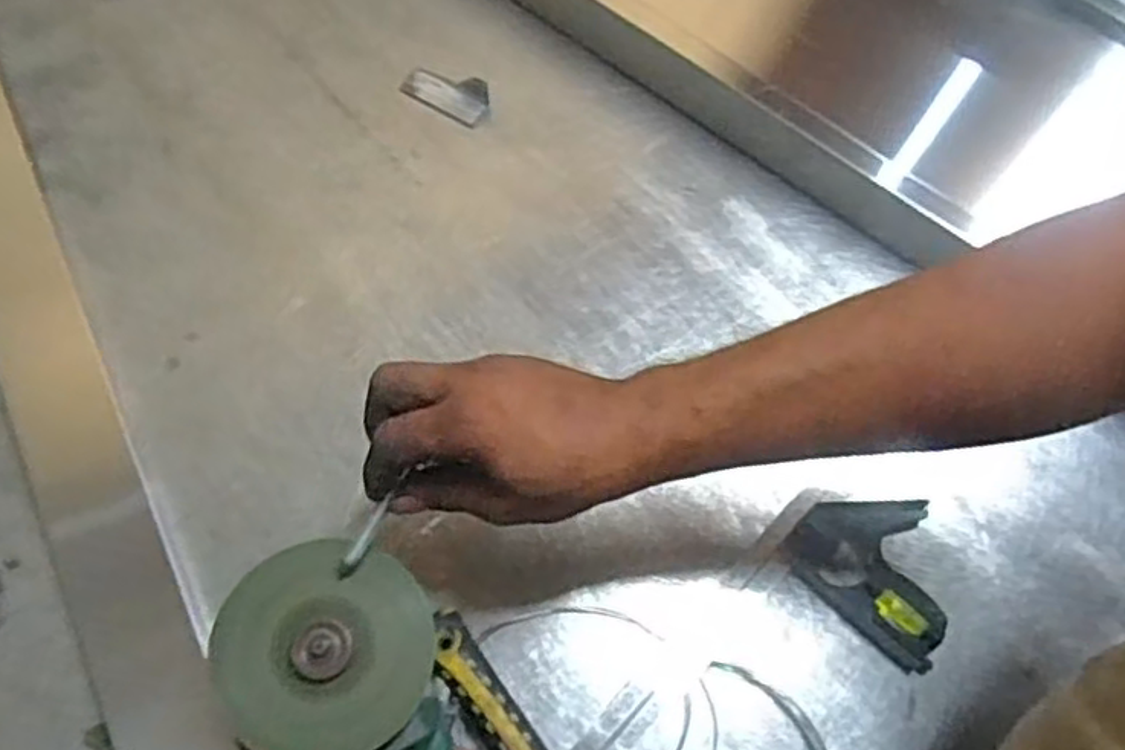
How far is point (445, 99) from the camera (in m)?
0.670
